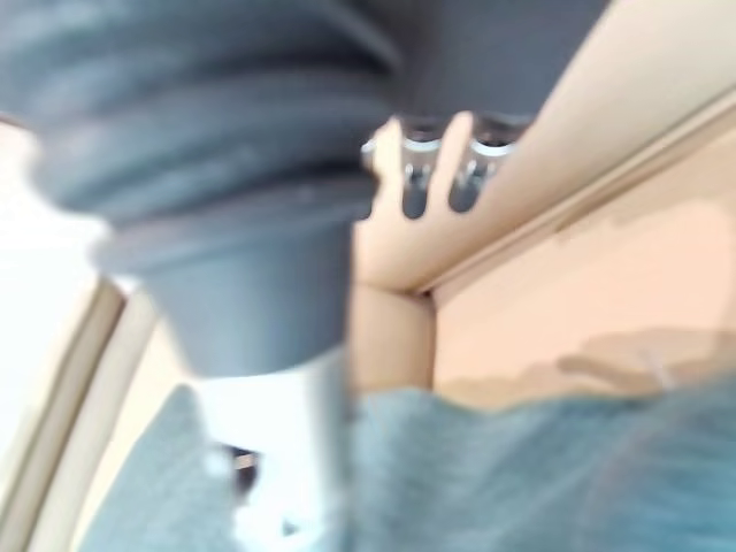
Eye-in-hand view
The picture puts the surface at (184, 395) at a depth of 8 in.
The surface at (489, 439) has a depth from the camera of 8 in.
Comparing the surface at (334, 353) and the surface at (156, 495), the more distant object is the surface at (156, 495).
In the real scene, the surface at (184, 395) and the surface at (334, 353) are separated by 7 in, point to point.
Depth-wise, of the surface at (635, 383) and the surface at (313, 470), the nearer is the surface at (313, 470).
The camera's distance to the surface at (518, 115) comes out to 3 in.
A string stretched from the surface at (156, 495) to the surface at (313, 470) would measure 6 in.
